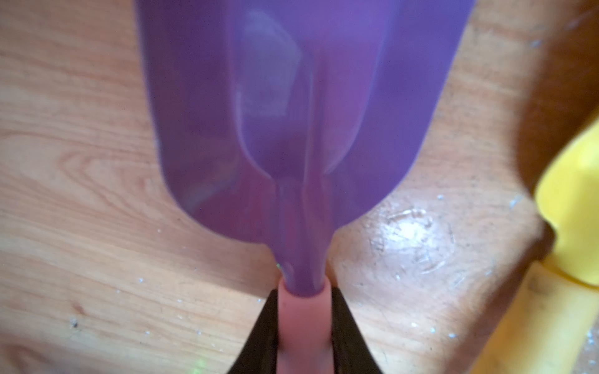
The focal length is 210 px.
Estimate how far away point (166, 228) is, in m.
0.085
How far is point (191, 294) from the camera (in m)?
0.098
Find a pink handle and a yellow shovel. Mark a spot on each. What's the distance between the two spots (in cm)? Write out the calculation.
Pink handle: pixel (304, 355), depth ≈ 7.4 cm
Yellow shovel: pixel (535, 343), depth ≈ 7.7 cm
Gap across the image ≈ 8.5 cm
Depth gap = 7.7 - 7.4 = 0.3 cm
Total distance = √(gap across the image² + depth gap²) = √(8.5² + 0.3²) = 8.5 cm
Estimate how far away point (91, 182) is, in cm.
8.0
